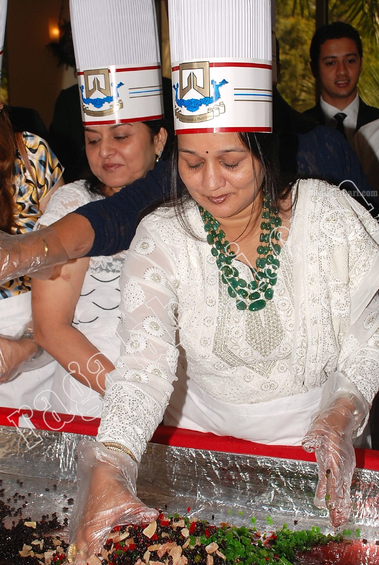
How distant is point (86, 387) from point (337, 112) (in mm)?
1906

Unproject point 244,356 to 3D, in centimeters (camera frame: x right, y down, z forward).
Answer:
(12, 16, 147)

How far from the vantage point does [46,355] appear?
1.96 m

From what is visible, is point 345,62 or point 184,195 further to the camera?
point 345,62

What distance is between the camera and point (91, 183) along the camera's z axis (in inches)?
74.6

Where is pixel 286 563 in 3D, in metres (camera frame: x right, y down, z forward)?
(0.16, 0.47, 1.18)

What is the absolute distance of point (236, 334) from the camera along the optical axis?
146cm

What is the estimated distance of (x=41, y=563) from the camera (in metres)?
1.25

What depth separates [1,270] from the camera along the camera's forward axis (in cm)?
147

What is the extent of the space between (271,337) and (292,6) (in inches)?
138

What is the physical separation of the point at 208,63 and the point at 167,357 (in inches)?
23.2

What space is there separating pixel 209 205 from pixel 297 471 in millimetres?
530

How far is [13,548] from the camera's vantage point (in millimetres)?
1298

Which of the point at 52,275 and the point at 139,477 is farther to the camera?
the point at 52,275

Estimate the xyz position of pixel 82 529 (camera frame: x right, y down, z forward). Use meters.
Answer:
(-0.18, 0.40, 1.15)

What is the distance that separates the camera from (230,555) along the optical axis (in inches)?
46.8

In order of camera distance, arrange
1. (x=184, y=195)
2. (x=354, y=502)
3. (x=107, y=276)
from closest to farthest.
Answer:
1. (x=354, y=502)
2. (x=184, y=195)
3. (x=107, y=276)

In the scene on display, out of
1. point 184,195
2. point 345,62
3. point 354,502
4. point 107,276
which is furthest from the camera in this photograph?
point 345,62

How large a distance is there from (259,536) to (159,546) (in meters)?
0.19

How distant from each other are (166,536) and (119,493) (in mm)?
149

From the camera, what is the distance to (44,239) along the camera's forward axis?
5.16 feet

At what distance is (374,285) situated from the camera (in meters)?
1.40

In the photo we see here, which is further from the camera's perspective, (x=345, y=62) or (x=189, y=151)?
(x=345, y=62)
